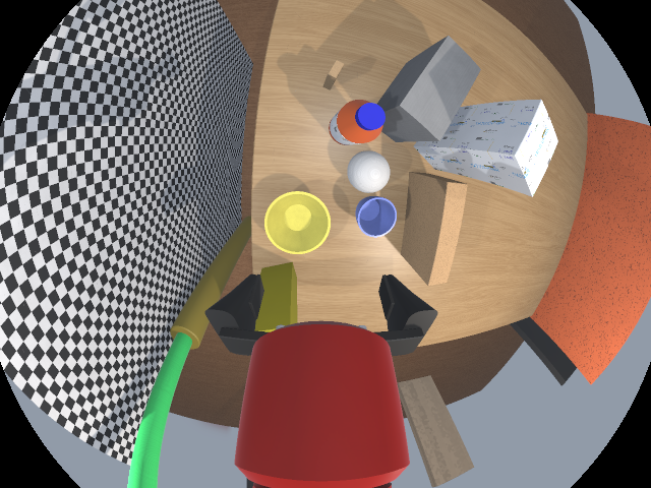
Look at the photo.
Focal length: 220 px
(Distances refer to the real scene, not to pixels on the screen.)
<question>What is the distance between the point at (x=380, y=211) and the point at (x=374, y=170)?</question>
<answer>103 millimetres.</answer>
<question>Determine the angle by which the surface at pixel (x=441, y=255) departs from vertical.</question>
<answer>89°.</answer>
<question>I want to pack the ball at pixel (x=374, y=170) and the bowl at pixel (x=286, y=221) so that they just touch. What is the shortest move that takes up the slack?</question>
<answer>52 millimetres.</answer>
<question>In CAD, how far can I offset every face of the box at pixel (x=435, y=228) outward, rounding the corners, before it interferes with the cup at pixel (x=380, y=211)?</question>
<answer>43 millimetres.</answer>
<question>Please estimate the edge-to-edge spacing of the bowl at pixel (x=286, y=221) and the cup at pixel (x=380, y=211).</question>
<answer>41 millimetres.</answer>
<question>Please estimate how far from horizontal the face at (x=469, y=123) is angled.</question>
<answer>90°.</answer>
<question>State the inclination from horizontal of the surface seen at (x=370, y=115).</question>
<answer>0°.</answer>
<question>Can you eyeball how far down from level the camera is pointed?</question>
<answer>65°.</answer>
